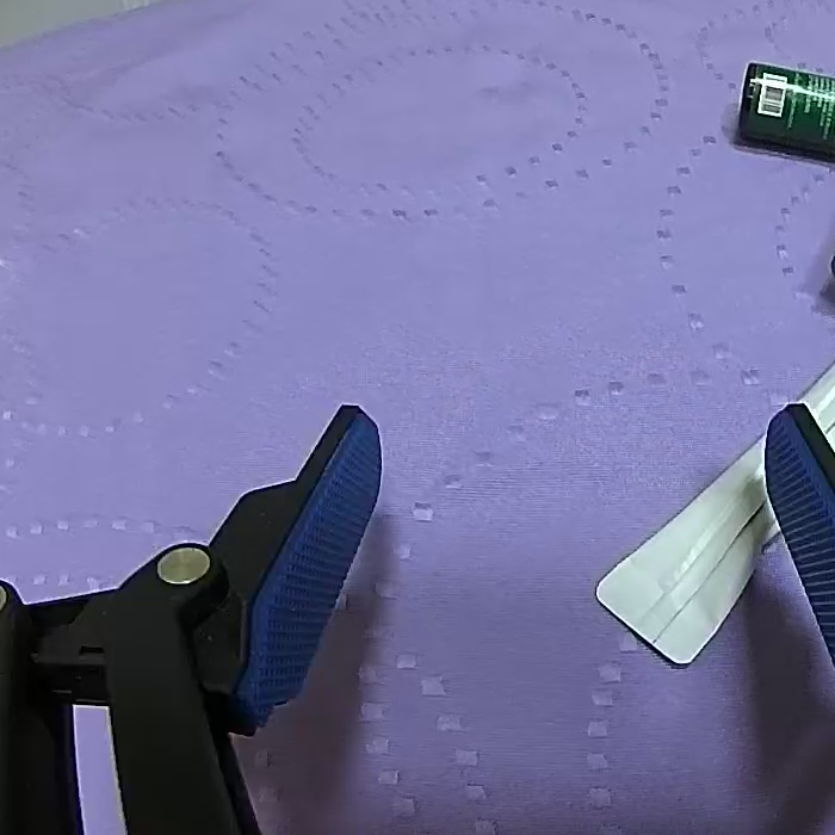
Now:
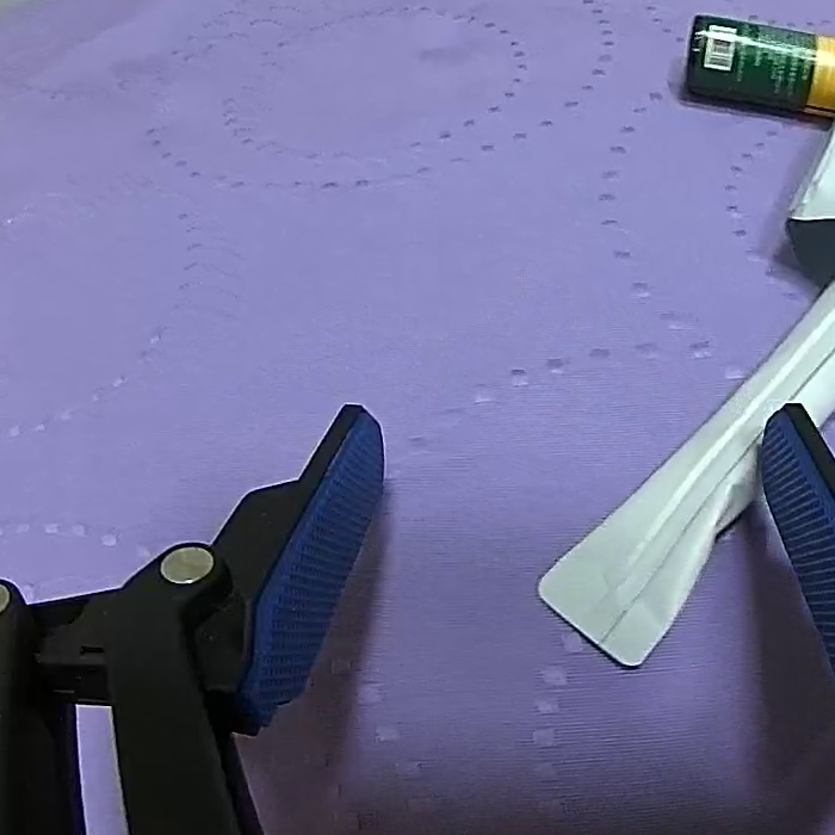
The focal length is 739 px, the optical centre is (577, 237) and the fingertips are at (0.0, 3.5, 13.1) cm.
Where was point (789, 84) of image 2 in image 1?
out of view
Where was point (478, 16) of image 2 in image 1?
[540, 57]
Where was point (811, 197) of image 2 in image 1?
out of view
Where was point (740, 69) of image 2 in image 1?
[790, 116]
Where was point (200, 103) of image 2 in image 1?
[267, 130]
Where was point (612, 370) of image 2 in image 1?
[665, 394]
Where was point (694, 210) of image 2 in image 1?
[746, 248]
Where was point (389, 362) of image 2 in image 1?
[450, 381]
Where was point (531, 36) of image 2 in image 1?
[590, 78]
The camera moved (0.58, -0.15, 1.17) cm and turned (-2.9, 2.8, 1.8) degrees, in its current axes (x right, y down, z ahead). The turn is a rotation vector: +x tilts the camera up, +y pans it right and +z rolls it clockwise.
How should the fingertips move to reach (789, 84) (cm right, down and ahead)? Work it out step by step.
In image 1: out of view, so can't triangulate
Estimated depth ≈ 20.1 cm
Right of the camera ≈ 6.0 cm
Down from the camera ≈ -4.4 cm
Offset = (right, down, depth) − fingertips = (6.0, -4.4, 20.1) − (0.0, 3.5, 13.1) = (6.0, -7.9, 7.0) cm
Would the fingertips close on that exact spot? no
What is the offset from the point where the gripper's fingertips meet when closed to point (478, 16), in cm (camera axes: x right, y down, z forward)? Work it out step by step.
In image 1: (540, 57)
Lens distortion: too large to triangulate
Estimated depth ≈ 25.5 cm
Right of the camera ≈ -3.5 cm
Down from the camera ≈ -7.9 cm
Offset = (right, down, depth) − fingertips = (-3.5, -7.9, 25.5) − (0.0, 3.5, 13.1) = (-3.5, -11.4, 12.4) cm
Would the fingertips close on that exact spot? no
